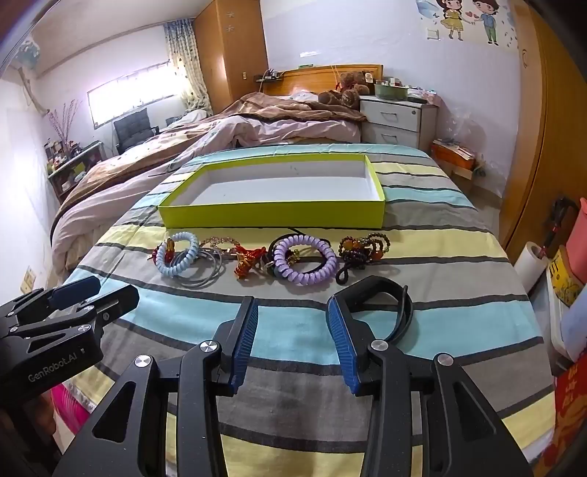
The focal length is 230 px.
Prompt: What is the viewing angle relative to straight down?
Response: about 51 deg

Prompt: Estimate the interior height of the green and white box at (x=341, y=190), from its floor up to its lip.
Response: about 3.0 centimeters

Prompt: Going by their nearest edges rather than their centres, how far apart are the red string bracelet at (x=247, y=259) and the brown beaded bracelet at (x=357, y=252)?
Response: about 6.4 centimeters

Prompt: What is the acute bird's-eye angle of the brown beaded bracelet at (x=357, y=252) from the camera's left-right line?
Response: about 23 deg

